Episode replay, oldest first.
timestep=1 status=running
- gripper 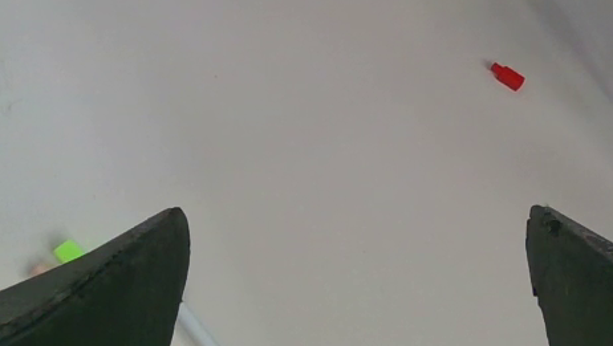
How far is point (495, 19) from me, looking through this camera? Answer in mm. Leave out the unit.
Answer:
576
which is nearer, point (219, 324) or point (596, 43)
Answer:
point (219, 324)
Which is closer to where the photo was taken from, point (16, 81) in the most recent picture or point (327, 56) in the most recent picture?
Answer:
point (16, 81) in the most recent picture
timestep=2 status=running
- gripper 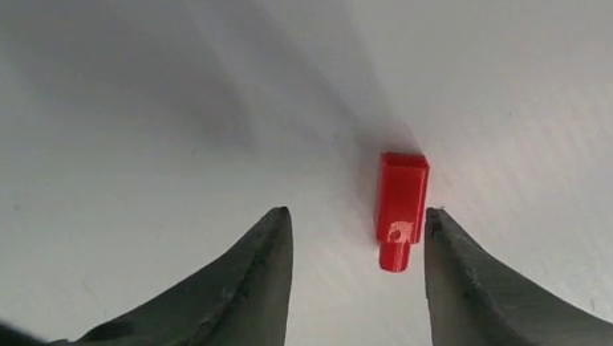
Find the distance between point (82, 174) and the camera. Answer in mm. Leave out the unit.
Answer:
171
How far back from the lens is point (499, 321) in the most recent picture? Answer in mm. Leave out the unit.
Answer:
74
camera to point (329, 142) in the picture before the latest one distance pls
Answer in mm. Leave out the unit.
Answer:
471
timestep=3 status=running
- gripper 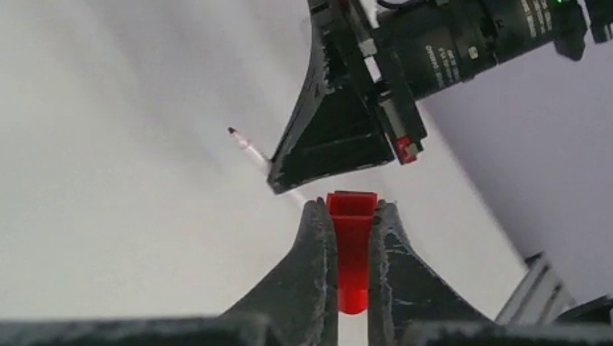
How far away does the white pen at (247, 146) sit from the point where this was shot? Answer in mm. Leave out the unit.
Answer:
439
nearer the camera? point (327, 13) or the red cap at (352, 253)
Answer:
red cap at (352, 253)
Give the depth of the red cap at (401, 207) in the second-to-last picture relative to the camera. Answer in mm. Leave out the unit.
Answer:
162
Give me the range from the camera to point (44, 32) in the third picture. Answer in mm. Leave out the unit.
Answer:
396
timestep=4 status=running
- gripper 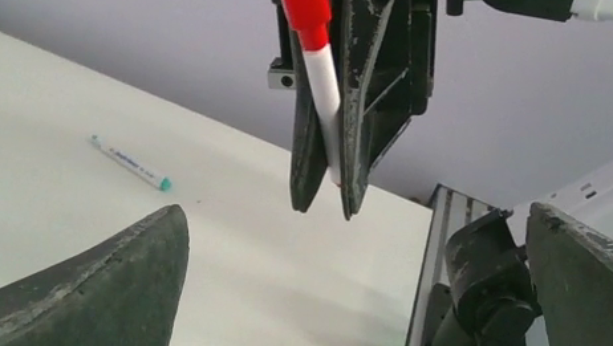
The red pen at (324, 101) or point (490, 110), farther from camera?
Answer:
point (490, 110)
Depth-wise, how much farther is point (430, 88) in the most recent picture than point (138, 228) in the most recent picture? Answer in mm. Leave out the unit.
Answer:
128
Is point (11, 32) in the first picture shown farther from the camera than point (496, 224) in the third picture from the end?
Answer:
yes
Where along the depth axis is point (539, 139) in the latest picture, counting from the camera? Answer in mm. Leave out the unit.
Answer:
713
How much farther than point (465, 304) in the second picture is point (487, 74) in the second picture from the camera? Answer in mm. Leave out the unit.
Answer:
66
